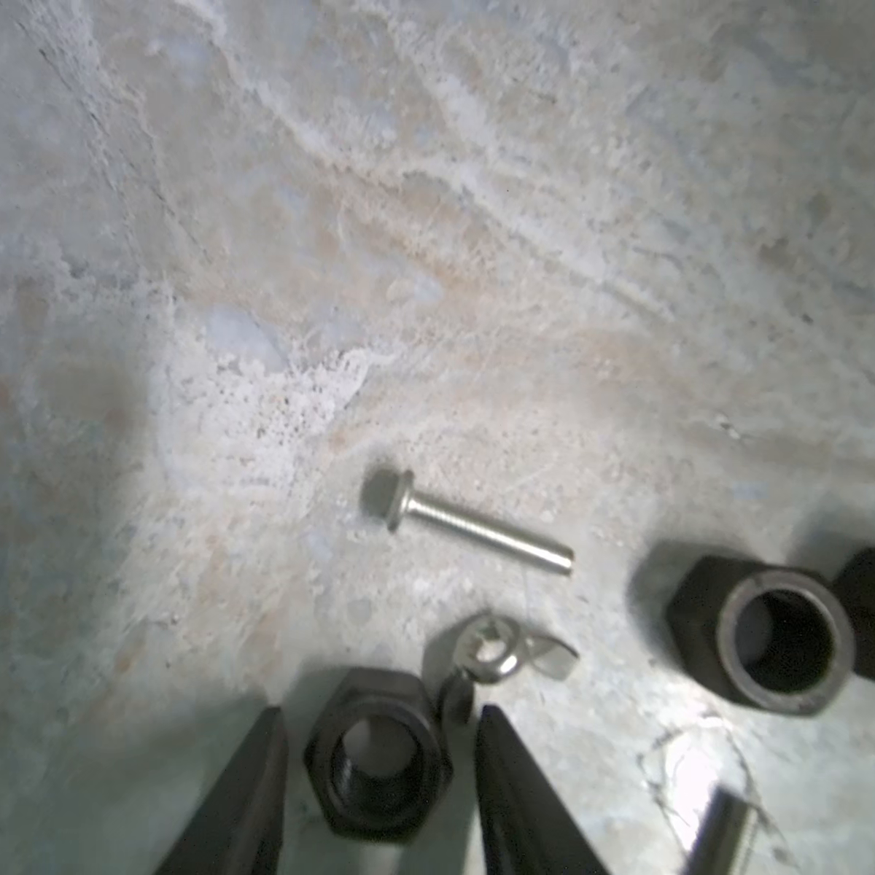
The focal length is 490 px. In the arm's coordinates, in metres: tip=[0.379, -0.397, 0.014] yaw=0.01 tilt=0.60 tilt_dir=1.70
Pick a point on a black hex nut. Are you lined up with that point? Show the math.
Black hex nut: at (377, 757)
Spot straight below the gripper: (376, 719)
Error right in the image ≈ 0.000 m
Error up in the image ≈ -0.006 m
Image right, in the arm's axes = (cos(yaw), sin(yaw)) = (cos(0.01), sin(0.01)) = (1.000, 0.010)
Image up, in the arm's axes = (-sin(yaw), cos(yaw)) = (-0.010, 1.000)
Move = error right × image right + error up × image up = 0.000 × (1.000, 0.010) + (-0.006) × (-0.010, 1.000) = (0.000, -0.006) m
Target = tip + move = (0.379, -0.397) + (0.000, -0.006) = (0.379, -0.403) m
Distance to move = √(0.000² + (-0.006)²) = 0.006 m
Lined up (within 0.02 m)? 0.006 < 0.02, so yes
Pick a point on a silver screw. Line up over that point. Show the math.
Silver screw: at (470, 522)
Spot straight below the gripper: (376, 719)
Error right in the image ≈ 0.018 m
Error up in the image ≈ 0.036 m
Image right, in the arm's axes = (cos(yaw), sin(yaw)) = (cos(0.01), sin(0.01)) = (1.000, 0.010)
Image up, in the arm's axes = (-sin(yaw), cos(yaw)) = (-0.010, 1.000)
Move = error right × image right + error up × image up = 0.018 × (1.000, 0.010) + 0.036 × (-0.010, 1.000) = (0.018, 0.036) m
Target = tip + move = (0.379, -0.397) + (0.018, 0.036) = (0.397, -0.361) m
Distance to move = √(0.018² + 0.036²) = 0.040 m
Already lined up (within 0.02 m)? 0.040 ≥ 0.02, so no
